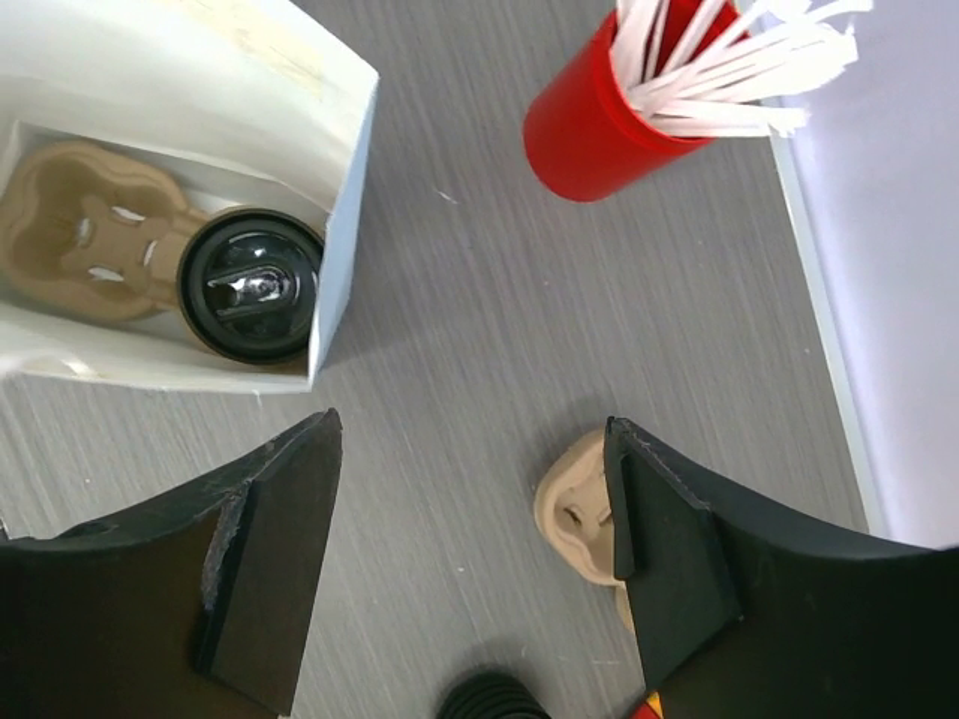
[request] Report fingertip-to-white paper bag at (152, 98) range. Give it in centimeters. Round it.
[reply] 29
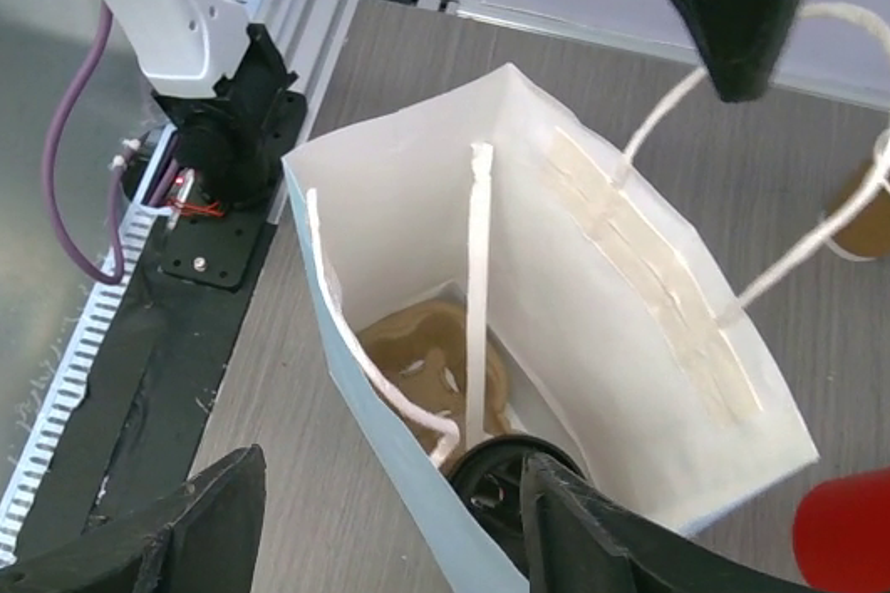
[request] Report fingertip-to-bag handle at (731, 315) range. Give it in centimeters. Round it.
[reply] 18
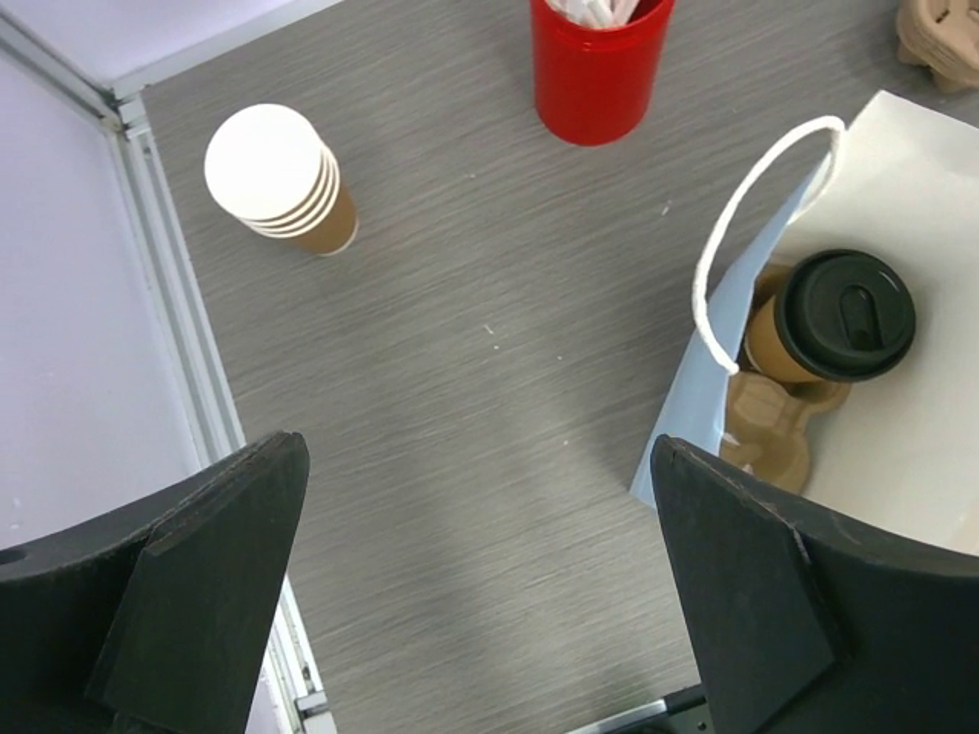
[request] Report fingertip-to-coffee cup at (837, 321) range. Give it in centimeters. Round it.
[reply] 32
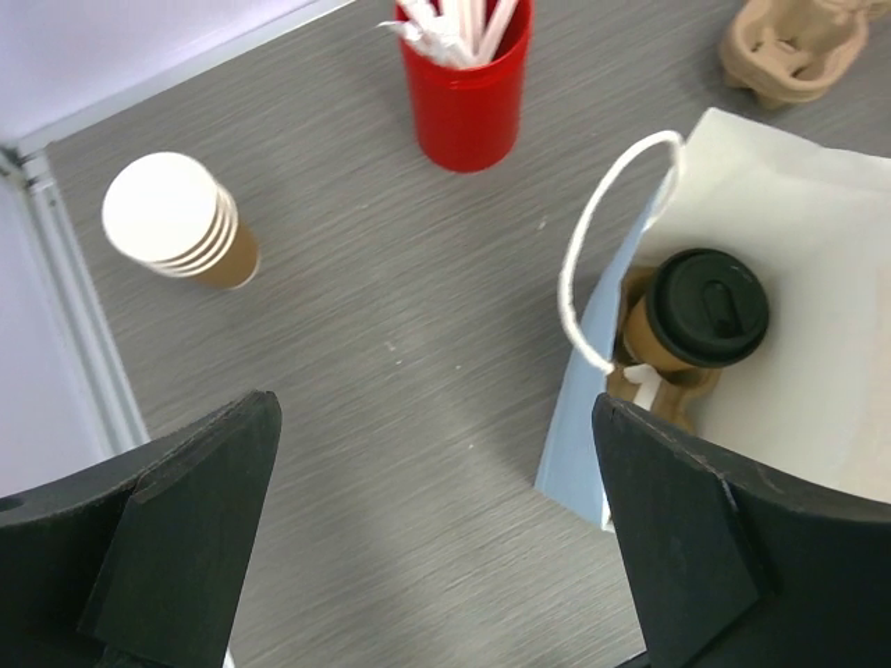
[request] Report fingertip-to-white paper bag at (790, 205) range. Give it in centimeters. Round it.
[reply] 27
